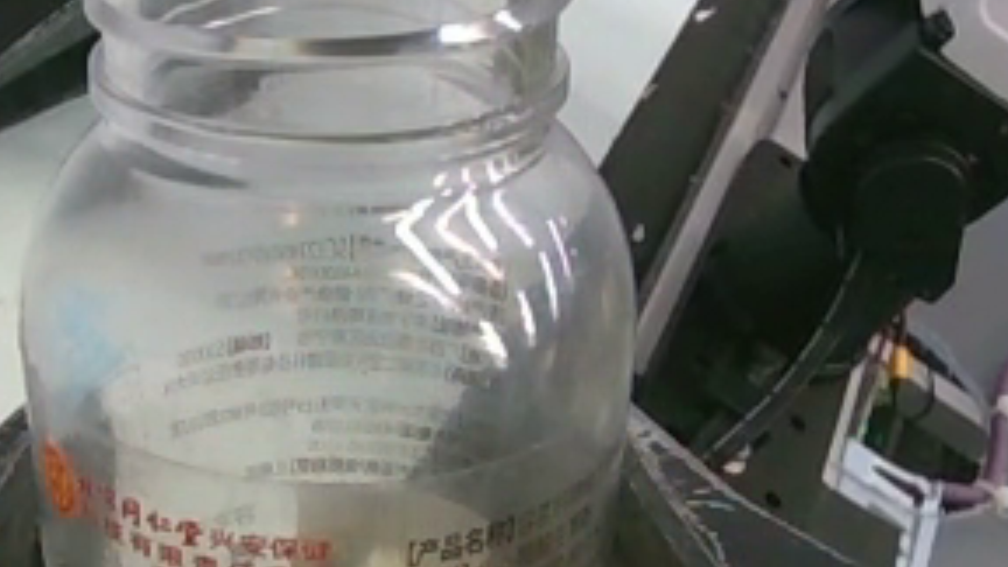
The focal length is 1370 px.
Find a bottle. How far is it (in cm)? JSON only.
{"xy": [327, 299], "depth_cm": 10.2}
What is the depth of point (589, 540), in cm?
11.8
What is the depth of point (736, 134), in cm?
60.2
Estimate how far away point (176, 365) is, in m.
0.104
